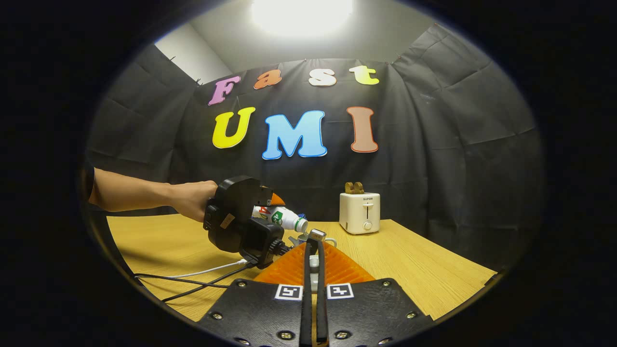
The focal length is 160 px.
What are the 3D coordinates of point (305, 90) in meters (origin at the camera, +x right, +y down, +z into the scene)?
(-0.026, -0.658, 0.862)

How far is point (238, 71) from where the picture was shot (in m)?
1.037

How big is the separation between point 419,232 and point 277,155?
86.9 cm

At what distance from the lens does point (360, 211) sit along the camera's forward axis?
0.495 m

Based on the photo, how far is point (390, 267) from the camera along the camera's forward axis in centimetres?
23.5

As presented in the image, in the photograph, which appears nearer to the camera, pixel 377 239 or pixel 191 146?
pixel 377 239

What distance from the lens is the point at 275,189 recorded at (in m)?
0.803

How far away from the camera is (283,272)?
0.264ft

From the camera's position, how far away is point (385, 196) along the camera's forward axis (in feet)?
2.377

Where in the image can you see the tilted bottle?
(282, 217)

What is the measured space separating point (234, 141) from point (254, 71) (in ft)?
2.902

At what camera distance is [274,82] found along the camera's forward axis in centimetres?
92.9

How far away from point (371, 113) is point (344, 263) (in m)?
0.905

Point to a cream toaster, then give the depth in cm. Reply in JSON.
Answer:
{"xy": [359, 212], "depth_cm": 49.5}

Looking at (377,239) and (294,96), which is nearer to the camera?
(377,239)

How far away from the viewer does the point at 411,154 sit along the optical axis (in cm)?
66.0

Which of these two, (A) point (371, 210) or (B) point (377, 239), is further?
(A) point (371, 210)

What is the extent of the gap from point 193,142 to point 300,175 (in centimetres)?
81.0

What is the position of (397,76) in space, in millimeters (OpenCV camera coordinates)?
(636, -829, 718)

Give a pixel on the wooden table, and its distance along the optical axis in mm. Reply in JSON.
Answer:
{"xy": [414, 270], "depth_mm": 192}
